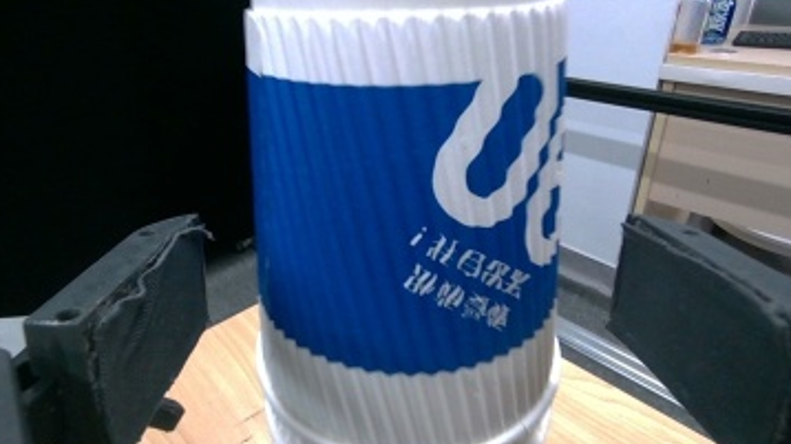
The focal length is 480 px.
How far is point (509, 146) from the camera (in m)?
0.080
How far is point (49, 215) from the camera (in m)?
1.132
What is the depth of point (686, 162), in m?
1.314
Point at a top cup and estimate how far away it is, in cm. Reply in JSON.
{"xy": [403, 215], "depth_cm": 8.0}
